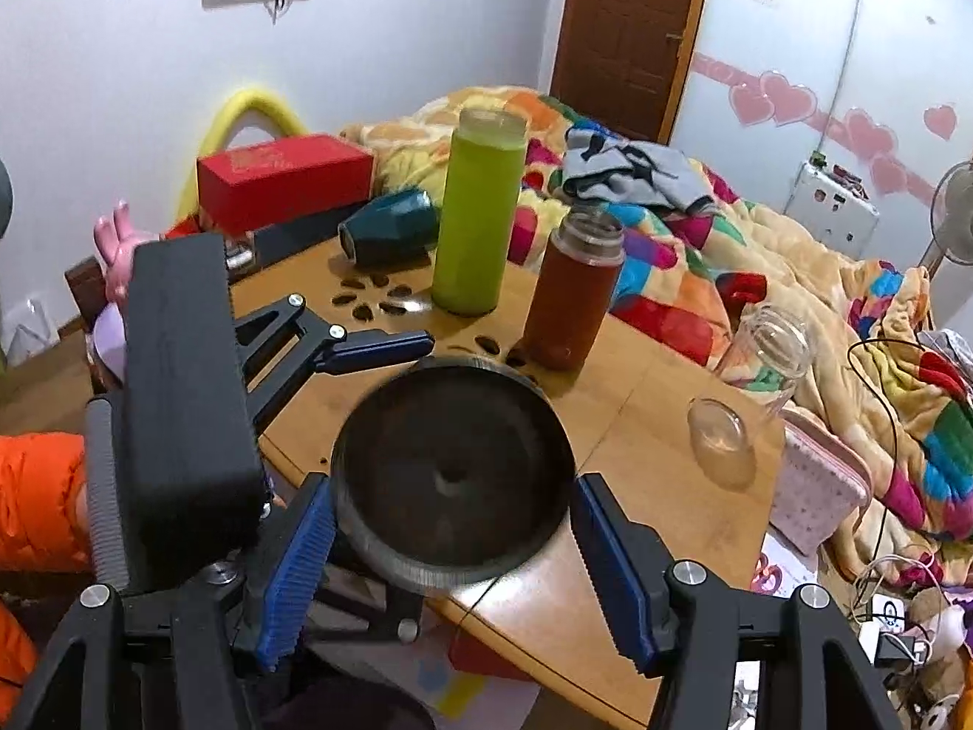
- depth of the tall green cup @ (486, 168)
Round it.
- 0.33 m.
- The tall green cup @ (486, 168) — how wide is it in reality? Round it.
- 0.06 m.
